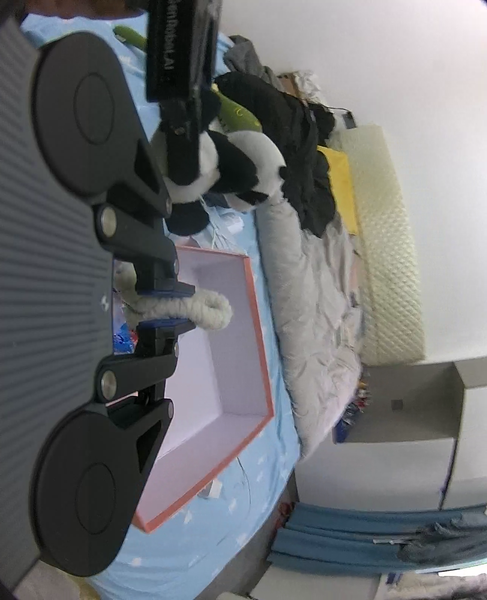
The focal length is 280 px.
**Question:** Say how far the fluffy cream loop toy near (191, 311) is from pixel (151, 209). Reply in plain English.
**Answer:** approx 6cm

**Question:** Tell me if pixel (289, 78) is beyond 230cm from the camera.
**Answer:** no

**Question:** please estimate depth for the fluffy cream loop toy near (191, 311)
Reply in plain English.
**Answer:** It's roughly 13cm from the lens.

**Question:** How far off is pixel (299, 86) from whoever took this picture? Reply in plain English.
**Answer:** Close to 153cm.

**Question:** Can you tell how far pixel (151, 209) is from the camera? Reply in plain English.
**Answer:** Close to 8cm.

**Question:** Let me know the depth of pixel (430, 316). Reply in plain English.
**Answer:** Its depth is about 176cm.

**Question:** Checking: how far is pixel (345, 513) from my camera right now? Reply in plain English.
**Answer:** I'd estimate 167cm.

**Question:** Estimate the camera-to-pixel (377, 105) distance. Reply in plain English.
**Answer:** Depth: 166cm.

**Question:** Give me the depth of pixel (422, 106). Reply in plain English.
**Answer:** Close to 149cm.

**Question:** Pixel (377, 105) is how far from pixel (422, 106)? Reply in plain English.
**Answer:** ~39cm

